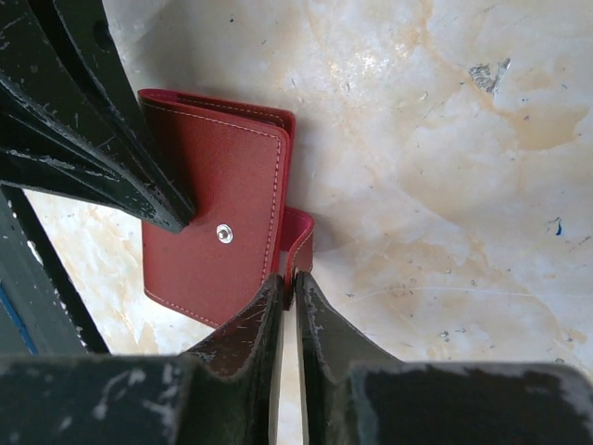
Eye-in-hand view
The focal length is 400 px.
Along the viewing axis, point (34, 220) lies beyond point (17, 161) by 11 centimeters.
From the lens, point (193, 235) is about 18 centimeters away.
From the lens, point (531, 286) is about 15 centimeters away.
